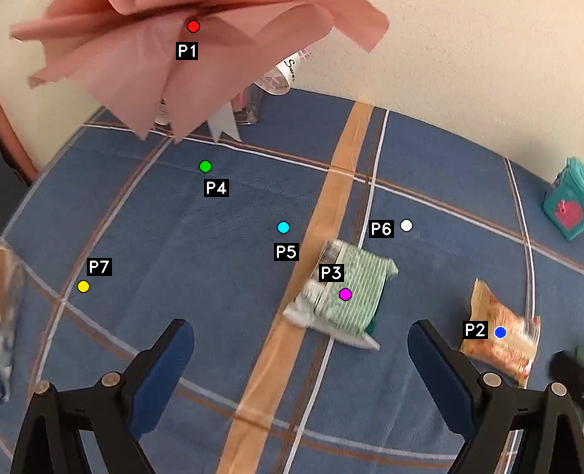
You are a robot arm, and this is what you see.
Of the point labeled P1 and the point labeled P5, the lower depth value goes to the point labeled P1.
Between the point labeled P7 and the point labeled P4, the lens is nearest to the point labeled P7.
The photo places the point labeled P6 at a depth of 23.0 cm.
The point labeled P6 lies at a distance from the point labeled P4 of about 20.2 cm.
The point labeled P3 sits 17.4 cm from the camera.
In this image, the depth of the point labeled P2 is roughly 14.7 cm.
